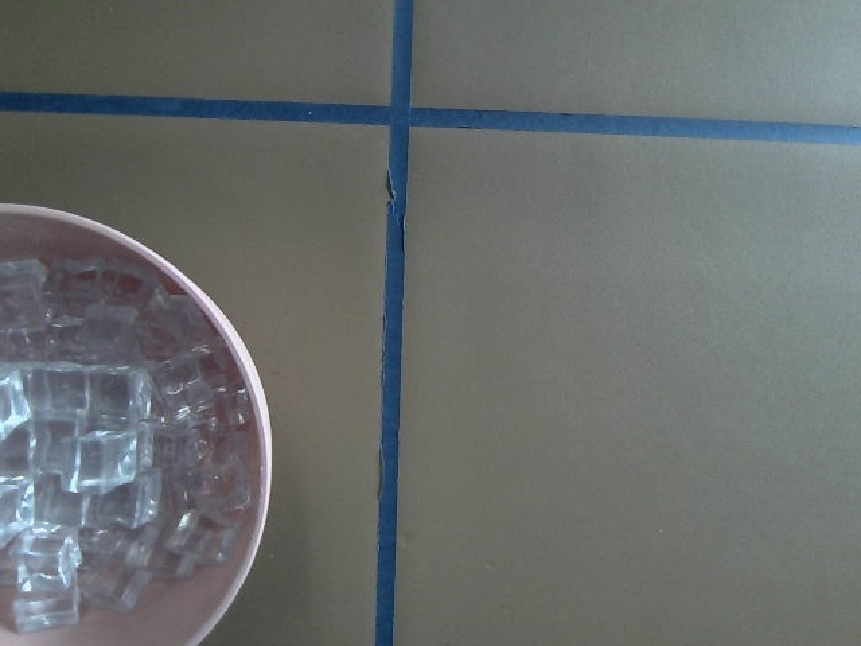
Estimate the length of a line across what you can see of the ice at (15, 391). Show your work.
Real span ≈ 2.6 cm
Opposite edges: (15, 370), (15, 427)
Span in pixels = 427 − 370 = 57 px
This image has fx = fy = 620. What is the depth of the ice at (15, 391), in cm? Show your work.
Distance = focal length × real span / span in pixels = 620 × 2.6 / 57 = 28.3 cm
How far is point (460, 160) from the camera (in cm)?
33.0
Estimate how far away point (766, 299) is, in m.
0.339
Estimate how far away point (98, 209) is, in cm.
32.7
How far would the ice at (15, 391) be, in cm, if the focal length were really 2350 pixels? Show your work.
Distance = focal length × real span / span in pixels = 2350 × 2.6 / 57 = 107.2 cm
